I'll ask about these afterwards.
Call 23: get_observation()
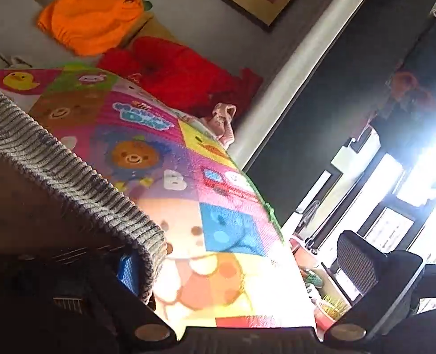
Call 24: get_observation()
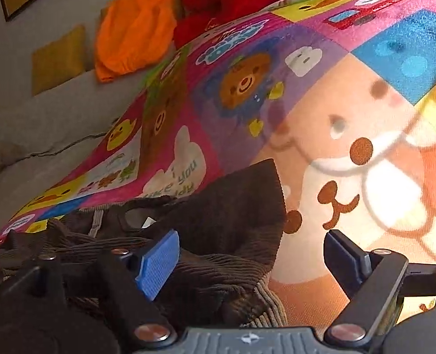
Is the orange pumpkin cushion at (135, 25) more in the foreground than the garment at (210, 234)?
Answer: No.
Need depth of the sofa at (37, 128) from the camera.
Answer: Roughly 1.491m from the viewpoint.
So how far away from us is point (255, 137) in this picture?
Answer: Roughly 0.359m.
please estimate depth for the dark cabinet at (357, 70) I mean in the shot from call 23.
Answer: Roughly 1.158m.
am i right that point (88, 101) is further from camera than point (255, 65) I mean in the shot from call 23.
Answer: No.
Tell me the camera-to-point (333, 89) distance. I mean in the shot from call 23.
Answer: Maybe 1.156m.
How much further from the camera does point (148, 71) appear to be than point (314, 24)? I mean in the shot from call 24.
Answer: Point (148, 71) sits 0.746m further back.
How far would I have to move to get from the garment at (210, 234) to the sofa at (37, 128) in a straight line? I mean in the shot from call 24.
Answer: Around 1.539m, point to point.
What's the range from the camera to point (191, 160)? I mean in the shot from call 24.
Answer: Depth: 0.475m.
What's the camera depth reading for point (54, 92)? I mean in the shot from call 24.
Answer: Looks like 1.388m.
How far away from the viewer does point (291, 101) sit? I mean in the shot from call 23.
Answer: Close to 1.068m.
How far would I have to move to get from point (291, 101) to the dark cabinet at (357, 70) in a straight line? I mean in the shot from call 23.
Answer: Approximately 0.348m.
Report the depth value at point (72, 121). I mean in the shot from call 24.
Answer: Roughly 1.367m from the viewpoint.
